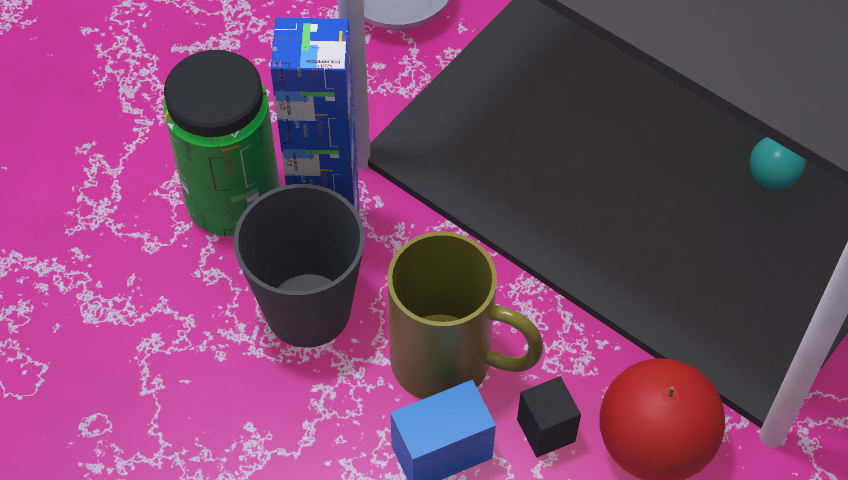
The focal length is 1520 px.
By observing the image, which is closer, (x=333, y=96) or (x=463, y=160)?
(x=333, y=96)

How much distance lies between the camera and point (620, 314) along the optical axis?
1062 mm

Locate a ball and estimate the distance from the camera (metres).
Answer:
(775, 165), 1.087 metres

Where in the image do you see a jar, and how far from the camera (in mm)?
(220, 137), 1001 mm

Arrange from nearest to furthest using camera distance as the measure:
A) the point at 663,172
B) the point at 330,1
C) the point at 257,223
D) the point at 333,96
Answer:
1. the point at 333,96
2. the point at 257,223
3. the point at 663,172
4. the point at 330,1

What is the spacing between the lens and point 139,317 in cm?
107.0

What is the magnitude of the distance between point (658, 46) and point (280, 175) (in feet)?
1.290

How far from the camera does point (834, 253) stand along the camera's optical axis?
108.9cm

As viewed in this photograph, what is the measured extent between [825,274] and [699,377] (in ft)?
0.543

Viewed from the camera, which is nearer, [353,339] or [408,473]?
[408,473]

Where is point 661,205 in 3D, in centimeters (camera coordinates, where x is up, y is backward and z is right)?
(2.5, -111.0, 17.4)

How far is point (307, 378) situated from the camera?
3.428 feet

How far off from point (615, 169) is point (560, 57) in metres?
0.111

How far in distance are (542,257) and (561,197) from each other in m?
0.054

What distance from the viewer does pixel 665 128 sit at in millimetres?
1146

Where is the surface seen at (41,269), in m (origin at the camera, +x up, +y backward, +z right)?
(-0.021, -1.090, -0.275)

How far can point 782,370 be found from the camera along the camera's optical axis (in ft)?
3.411

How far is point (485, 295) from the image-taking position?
1004mm

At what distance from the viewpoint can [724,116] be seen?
115.3cm
